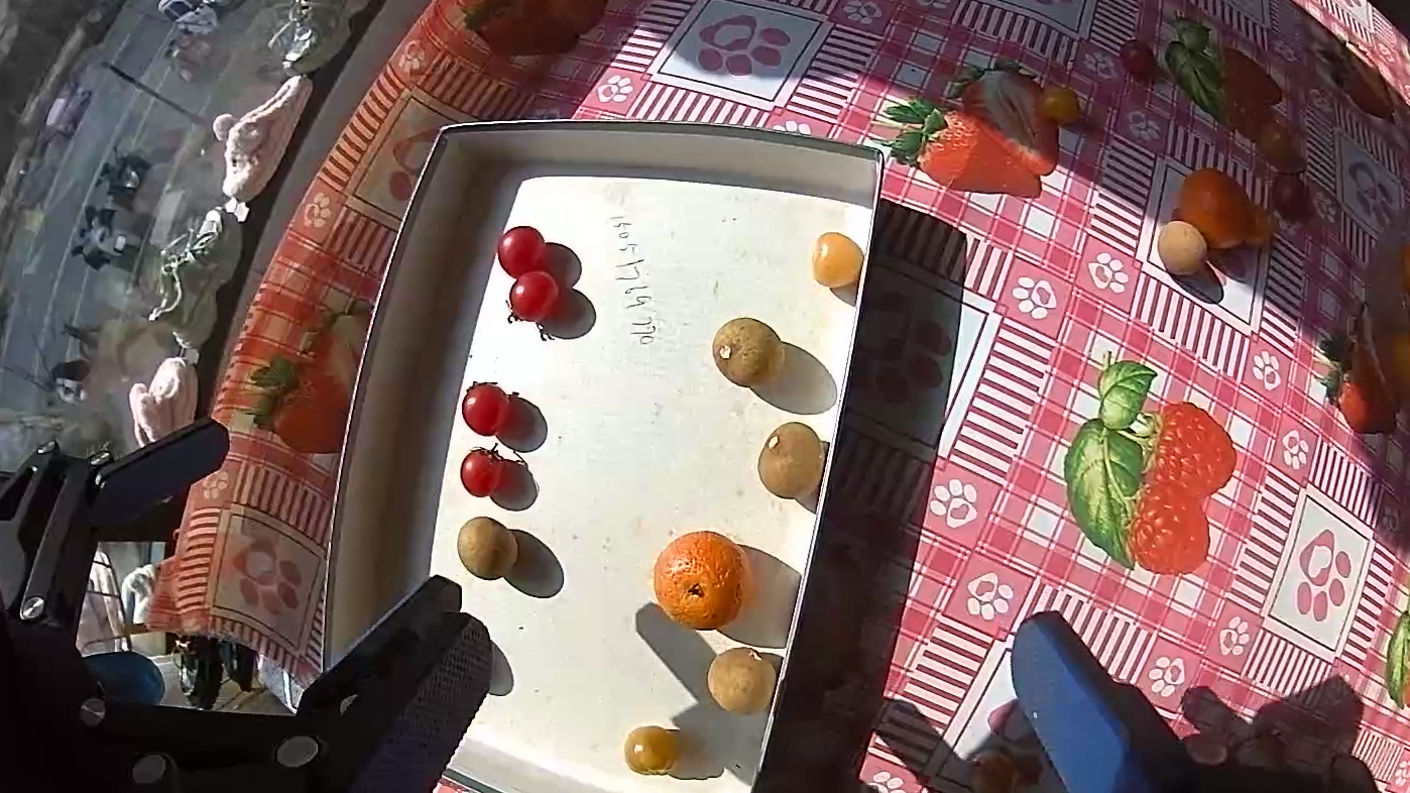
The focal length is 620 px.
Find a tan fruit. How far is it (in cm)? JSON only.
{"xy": [739, 678], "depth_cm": 21.3}
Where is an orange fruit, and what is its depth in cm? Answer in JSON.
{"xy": [700, 573], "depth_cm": 21.3}
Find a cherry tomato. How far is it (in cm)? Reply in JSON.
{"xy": [520, 250], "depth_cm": 24.9}
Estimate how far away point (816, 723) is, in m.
0.23
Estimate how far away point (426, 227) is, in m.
0.26
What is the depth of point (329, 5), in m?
0.73
